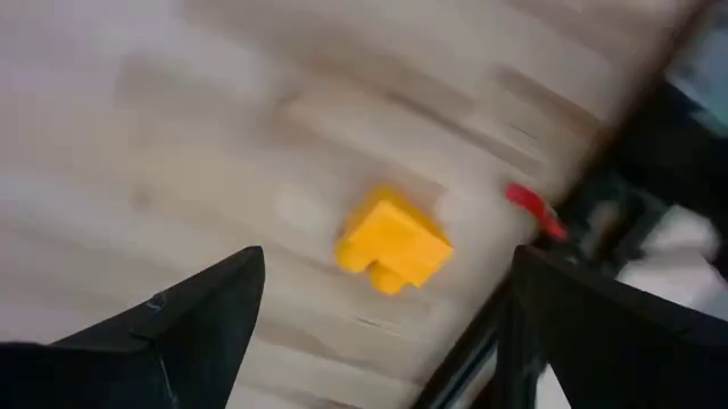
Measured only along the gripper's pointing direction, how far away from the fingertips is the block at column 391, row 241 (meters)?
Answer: 0.121m.
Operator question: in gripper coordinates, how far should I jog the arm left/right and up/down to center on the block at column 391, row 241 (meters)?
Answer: 0.009m to the right, 0.053m down.
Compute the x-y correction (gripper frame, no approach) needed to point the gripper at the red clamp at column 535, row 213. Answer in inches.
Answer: 4.6in to the right, 1.9in down.
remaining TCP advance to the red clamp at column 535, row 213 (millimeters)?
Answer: 159mm.
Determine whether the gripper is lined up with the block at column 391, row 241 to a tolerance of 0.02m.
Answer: No.
